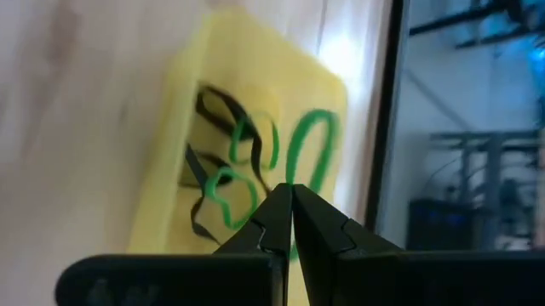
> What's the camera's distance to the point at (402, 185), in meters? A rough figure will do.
2.3 meters
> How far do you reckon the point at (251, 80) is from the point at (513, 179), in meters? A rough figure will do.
3.1 meters
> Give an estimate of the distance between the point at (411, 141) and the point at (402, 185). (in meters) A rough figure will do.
0.4 meters
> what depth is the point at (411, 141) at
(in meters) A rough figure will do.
2.4 meters
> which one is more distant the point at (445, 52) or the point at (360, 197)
the point at (445, 52)
